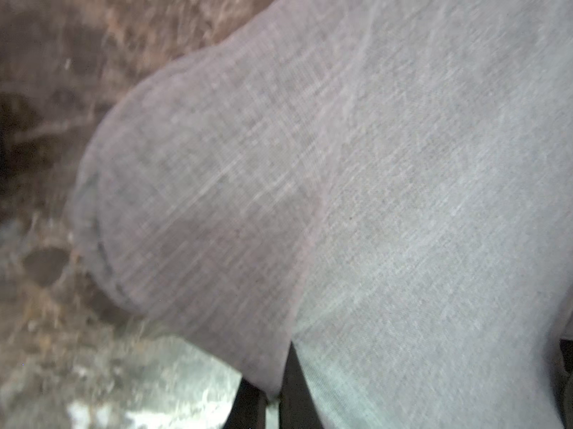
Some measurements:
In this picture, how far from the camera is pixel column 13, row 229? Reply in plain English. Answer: Depth: 3.6 inches.
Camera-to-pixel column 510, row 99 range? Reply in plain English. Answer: 5.2 inches.
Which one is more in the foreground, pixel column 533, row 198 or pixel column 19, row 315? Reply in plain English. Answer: It's pixel column 19, row 315.
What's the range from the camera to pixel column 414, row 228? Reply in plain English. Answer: 4.6 inches from the camera.
